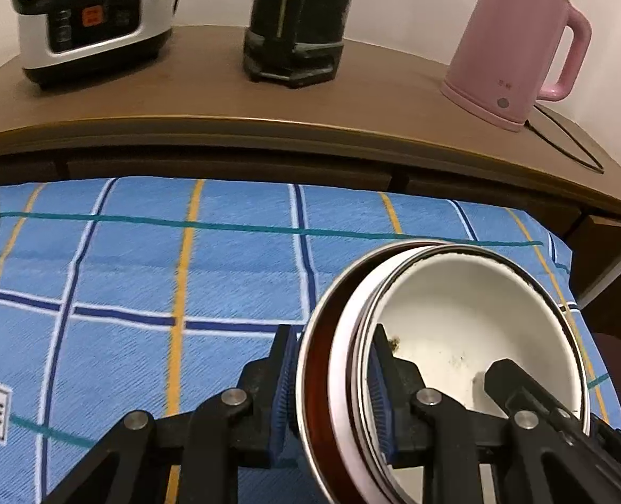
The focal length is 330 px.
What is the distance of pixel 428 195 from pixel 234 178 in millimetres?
199

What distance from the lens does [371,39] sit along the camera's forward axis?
0.538m

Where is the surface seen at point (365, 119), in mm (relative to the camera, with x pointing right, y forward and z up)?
(51, 285, 124)

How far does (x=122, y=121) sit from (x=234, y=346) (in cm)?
20.9

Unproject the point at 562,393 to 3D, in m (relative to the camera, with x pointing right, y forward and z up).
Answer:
(0.107, 0.099, -0.061)

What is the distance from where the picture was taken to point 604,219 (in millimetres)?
379

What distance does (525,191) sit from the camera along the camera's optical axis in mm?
336

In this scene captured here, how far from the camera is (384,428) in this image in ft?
0.230

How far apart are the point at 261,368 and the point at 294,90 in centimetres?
28.9

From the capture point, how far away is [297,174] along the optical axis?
0.294m

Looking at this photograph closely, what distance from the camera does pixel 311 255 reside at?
225 millimetres

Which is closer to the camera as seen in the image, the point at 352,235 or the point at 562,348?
the point at 562,348

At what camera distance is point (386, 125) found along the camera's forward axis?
0.932 ft

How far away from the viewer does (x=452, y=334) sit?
0.451ft

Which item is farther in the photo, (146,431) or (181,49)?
(181,49)

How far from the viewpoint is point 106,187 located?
23.1 centimetres

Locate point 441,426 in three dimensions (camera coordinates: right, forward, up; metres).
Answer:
(0.030, 0.064, -0.041)

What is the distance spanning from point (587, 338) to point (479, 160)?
0.211 metres

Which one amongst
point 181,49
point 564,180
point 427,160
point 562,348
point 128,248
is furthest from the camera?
point 181,49

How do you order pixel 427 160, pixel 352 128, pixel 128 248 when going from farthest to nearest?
pixel 427 160, pixel 352 128, pixel 128 248

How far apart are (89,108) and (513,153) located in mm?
457

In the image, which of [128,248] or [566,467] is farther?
[128,248]

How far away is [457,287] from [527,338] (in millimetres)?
44
